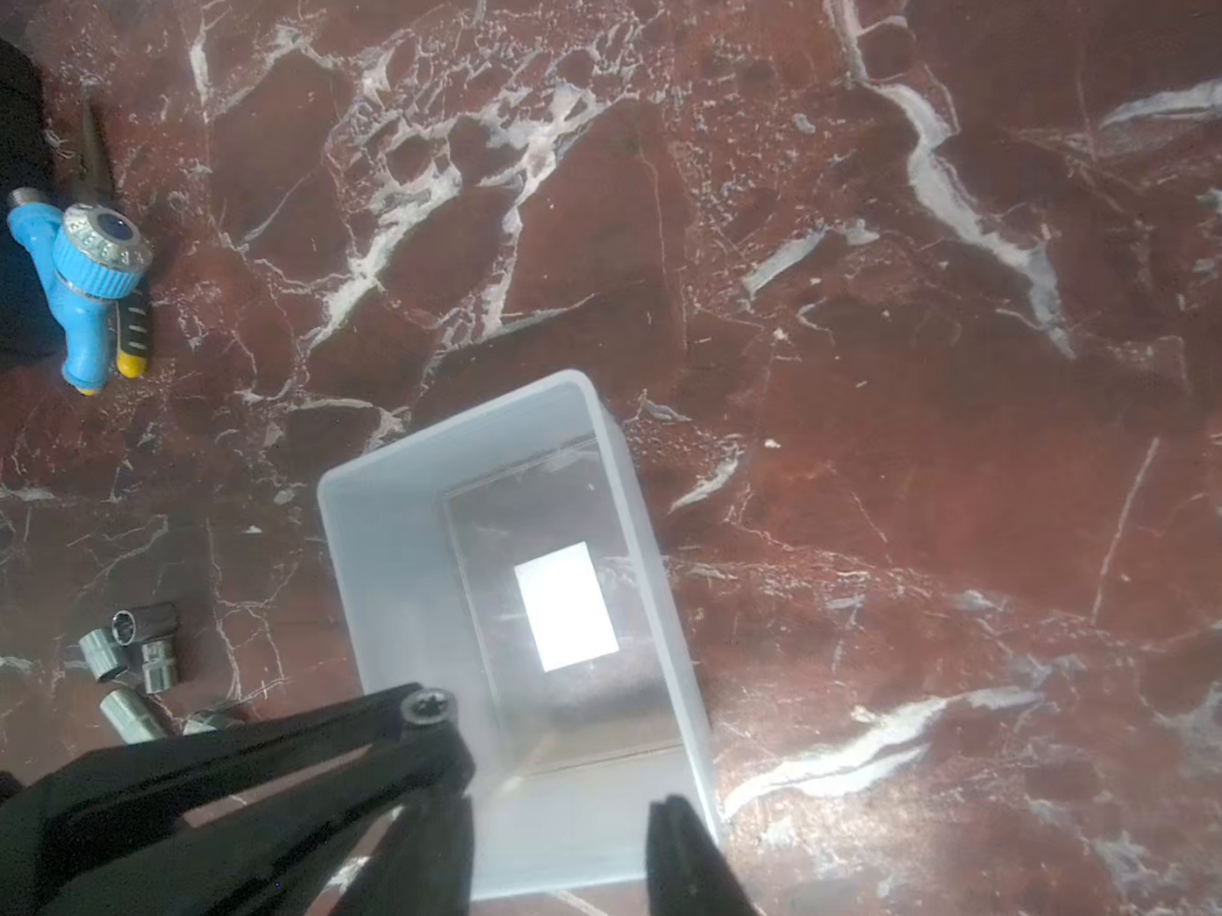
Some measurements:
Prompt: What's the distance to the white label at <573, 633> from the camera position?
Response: 25.8cm

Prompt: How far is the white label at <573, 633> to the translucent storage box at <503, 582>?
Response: 3.9cm

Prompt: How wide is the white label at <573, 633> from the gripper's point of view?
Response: 3.5cm

